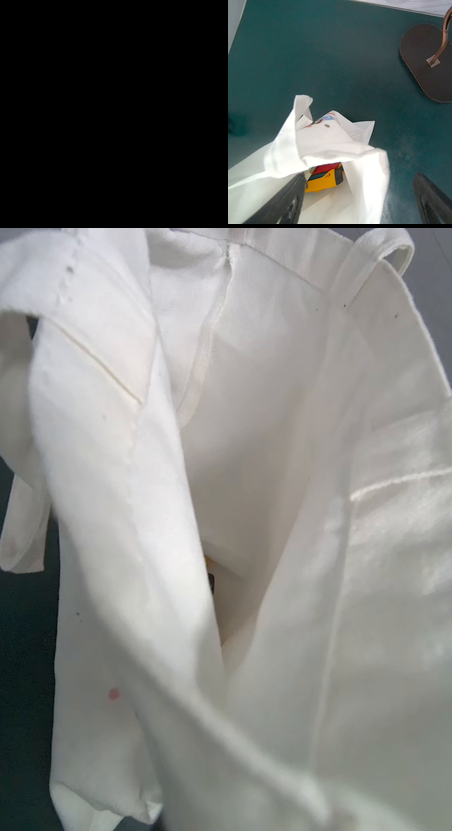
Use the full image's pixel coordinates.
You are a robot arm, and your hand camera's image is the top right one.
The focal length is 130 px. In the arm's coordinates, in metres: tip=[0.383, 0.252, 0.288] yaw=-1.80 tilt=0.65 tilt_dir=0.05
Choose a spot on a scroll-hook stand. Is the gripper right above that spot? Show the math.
Scroll-hook stand: at (436, 73)
Spot straight below the gripper: (375, 145)
Offset right in the picture ≈ 0.162 m
Offset up in the picture ≈ 0.178 m
Picture right, in the arm's axes = (cos(yaw), sin(yaw)) = (cos(-1.80), sin(-1.80)) = (-0.227, -0.974)
Picture up, in the arm's axes = (-sin(yaw), cos(yaw)) = (0.974, -0.227)
Move = offset right · picture right + offset up · picture up = 0.162 · (-0.227, -0.974) + 0.178 · (0.974, -0.227) = (0.137, -0.198) m
Target = tip + move = (0.383, 0.252) + (0.137, -0.198) = (0.520, 0.054) m
Length of the move = √(0.137² + (-0.198)²) = 0.241 m
Lined up (within 0.02 m)? 0.241 ≥ 0.02, so no
